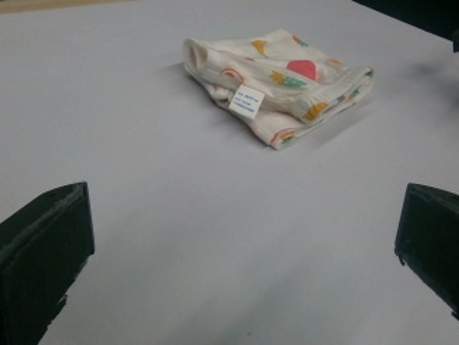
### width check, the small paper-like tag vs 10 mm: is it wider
Yep.

